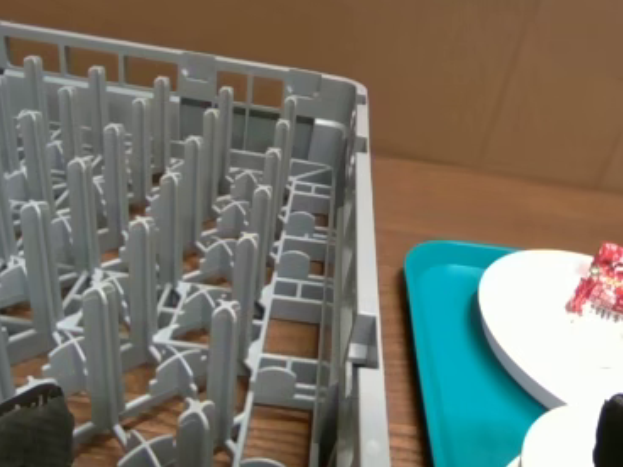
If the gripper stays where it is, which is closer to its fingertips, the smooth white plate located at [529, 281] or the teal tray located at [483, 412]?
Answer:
the teal tray
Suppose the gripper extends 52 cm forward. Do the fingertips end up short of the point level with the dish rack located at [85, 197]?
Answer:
no
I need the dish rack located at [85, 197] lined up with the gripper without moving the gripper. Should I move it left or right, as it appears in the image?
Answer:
right
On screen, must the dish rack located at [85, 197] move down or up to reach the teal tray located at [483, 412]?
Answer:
down
